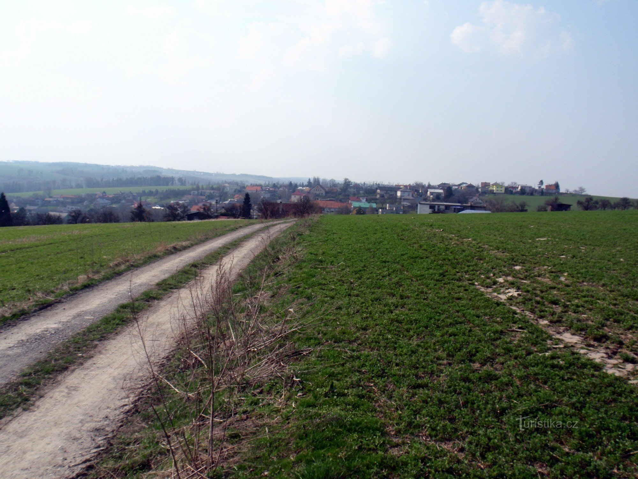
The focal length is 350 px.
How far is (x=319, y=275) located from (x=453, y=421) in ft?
25.1

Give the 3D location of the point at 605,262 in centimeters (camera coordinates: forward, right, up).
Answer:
(1164, 963, -79)

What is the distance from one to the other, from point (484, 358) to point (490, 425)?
1800 mm

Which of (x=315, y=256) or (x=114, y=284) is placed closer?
(x=114, y=284)

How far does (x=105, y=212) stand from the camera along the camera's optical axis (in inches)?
2682

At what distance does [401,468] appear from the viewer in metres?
3.85

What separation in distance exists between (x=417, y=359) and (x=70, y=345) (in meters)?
7.19

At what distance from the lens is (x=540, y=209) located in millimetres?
61469

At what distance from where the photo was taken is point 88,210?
74.6m

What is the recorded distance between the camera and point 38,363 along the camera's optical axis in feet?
21.7

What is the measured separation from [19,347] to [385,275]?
9.64 meters

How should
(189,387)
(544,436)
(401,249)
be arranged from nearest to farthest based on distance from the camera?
(544,436), (189,387), (401,249)

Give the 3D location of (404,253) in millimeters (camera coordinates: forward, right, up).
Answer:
(14891, 3658, -597)

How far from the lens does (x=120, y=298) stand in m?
10.7

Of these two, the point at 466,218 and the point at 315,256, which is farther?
the point at 466,218

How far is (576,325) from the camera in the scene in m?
7.04

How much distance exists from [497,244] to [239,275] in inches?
452

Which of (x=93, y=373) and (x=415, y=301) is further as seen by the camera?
(x=415, y=301)

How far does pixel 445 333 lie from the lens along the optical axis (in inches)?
280

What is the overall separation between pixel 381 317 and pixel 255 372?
3.37 m

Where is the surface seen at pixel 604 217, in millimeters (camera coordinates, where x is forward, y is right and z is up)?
(26953, 22276, 1702)

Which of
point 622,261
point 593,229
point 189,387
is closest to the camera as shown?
point 189,387

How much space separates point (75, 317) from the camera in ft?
29.6
